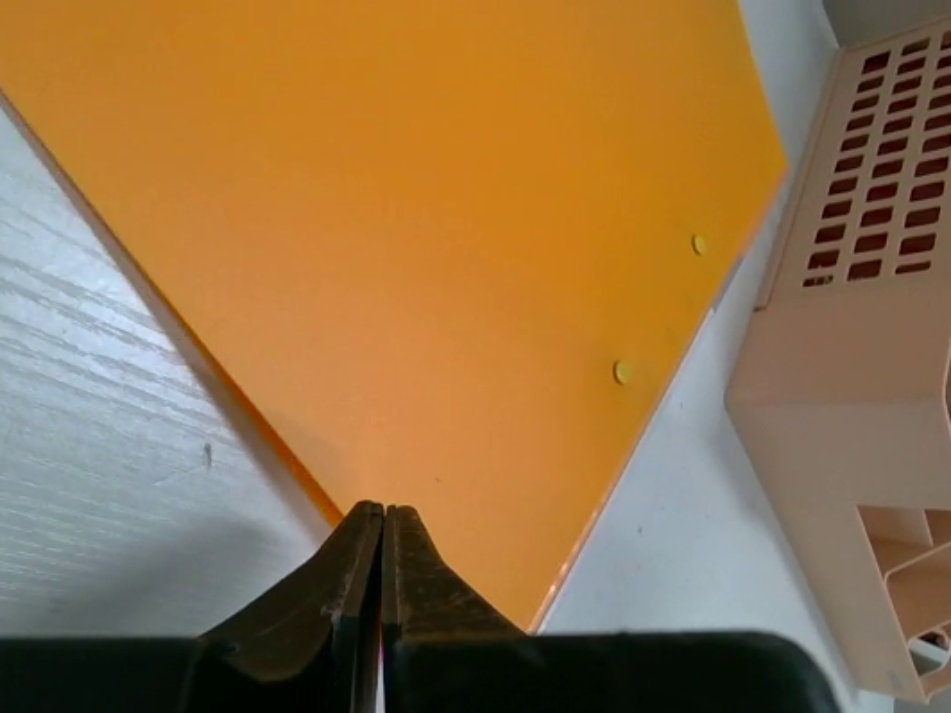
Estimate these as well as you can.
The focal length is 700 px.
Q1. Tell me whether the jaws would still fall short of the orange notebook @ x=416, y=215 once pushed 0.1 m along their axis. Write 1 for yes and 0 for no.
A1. 0

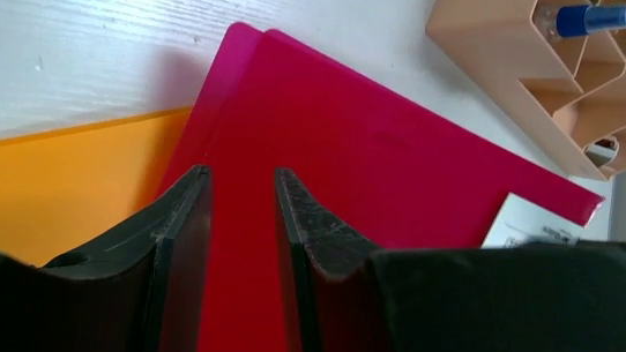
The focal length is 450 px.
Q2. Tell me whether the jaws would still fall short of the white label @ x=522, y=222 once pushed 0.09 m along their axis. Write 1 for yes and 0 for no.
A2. 0

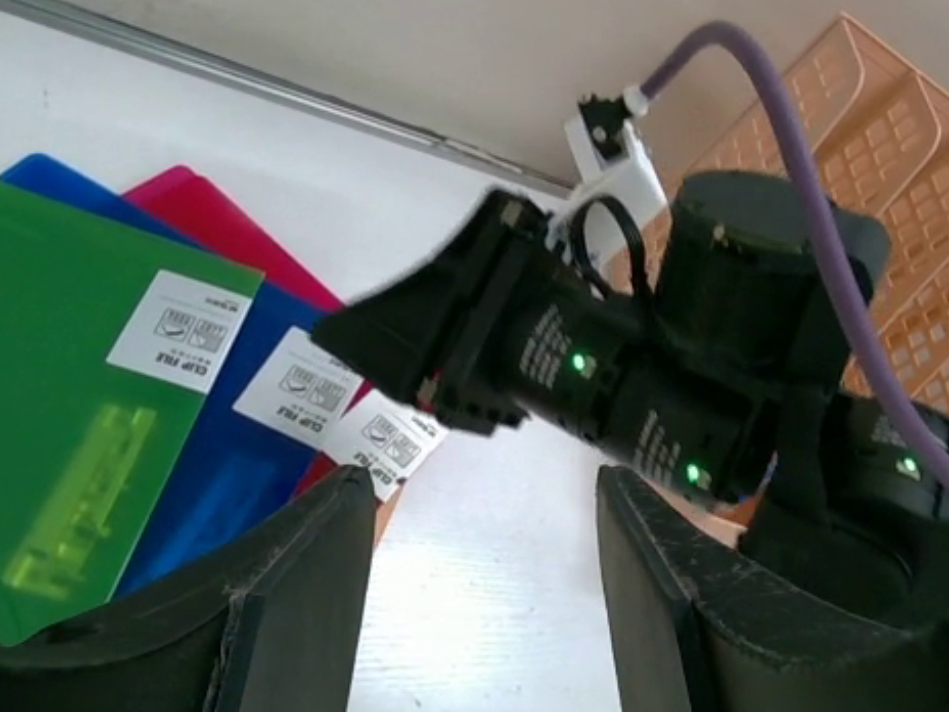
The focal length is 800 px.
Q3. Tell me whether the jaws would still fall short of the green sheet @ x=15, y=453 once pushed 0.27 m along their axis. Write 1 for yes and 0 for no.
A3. 0

